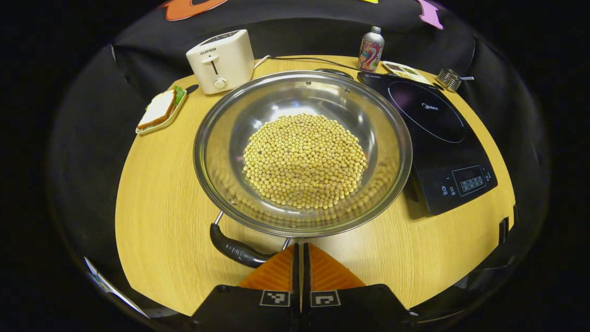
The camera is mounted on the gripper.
| sensor-to-spot at column 369, row 271 distance | 15.4 centimetres. |
| nearest pick (the spot at column 445, row 136, the spot at column 370, row 69) | The spot at column 445, row 136. |
| Euclidean distance the spot at column 369, row 271 to the spot at column 228, row 225 | 19.1 centimetres. |
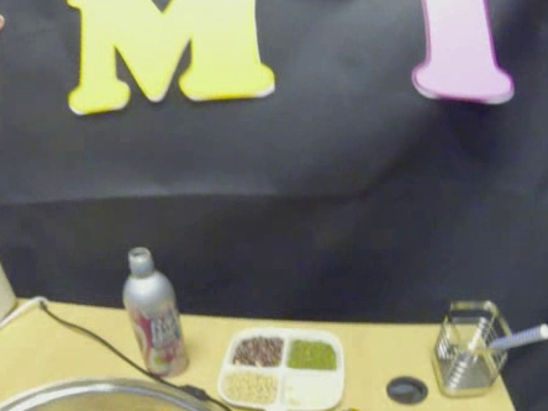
| sensor-to-spot at column 416, row 321 distance | 69.5 centimetres. |
| nearest pick (the spot at column 93, row 48, the spot at column 412, row 358) | The spot at column 412, row 358. |
| Euclidean distance the spot at column 416, row 321 to the spot at column 93, row 48 | 82.5 centimetres. |
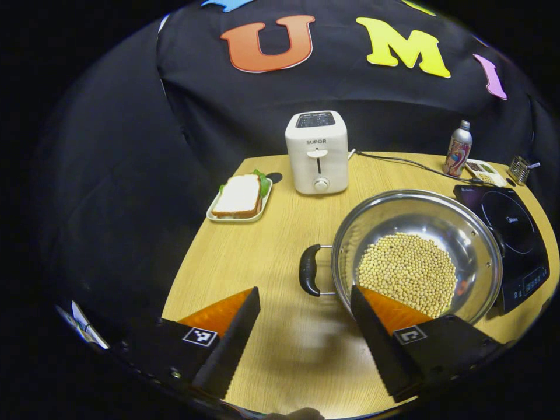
| sensor-to-spot at column 390, row 214 distance | 25.4 centimetres. |
| nearest pick (the spot at column 420, row 234, the spot at column 347, row 107) | The spot at column 420, row 234. |
| Euclidean distance the spot at column 420, row 234 to the spot at column 348, row 352 | 23.8 centimetres. |
